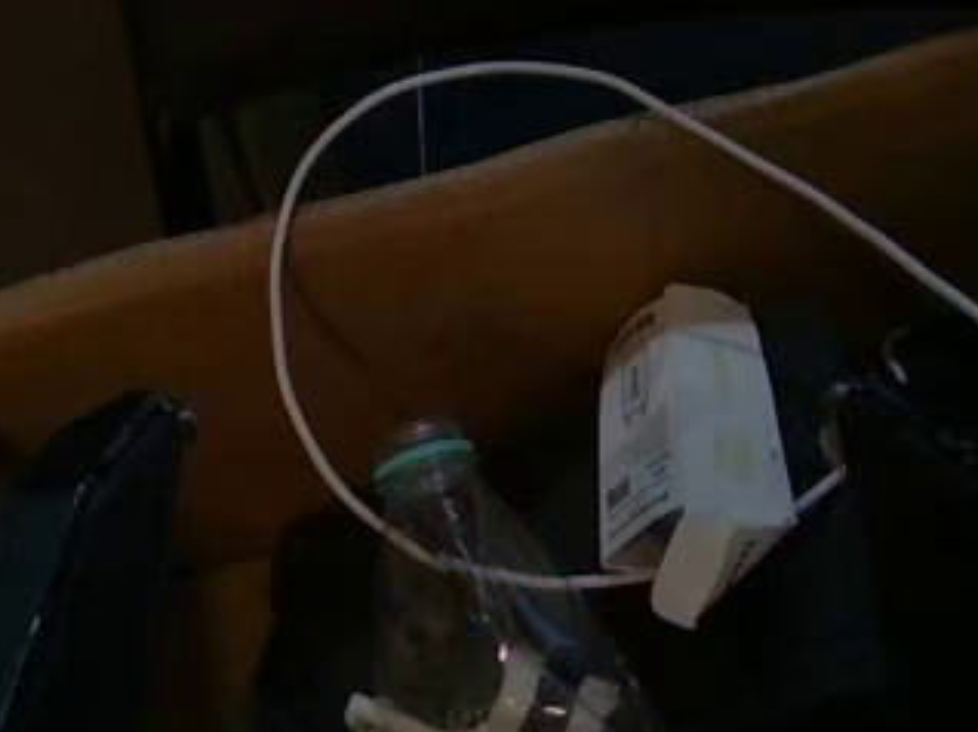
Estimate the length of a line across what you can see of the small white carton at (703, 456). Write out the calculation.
Physical span: about 5.6 cm
Edge pixels: (598, 456), (782, 456)
Apparent span = 782 - 598 = 184 px
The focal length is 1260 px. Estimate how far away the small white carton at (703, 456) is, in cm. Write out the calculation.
Depth = focal length * physical span / apparent span = 1260 * 5.6 / 184 = 38.3 cm
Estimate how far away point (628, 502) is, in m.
0.349
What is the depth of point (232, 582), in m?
0.512
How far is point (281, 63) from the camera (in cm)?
45.7
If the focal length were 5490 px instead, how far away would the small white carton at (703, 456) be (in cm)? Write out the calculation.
Depth = focal length * physical span / apparent span = 5490 * 5.6 / 184 = 167.1 cm
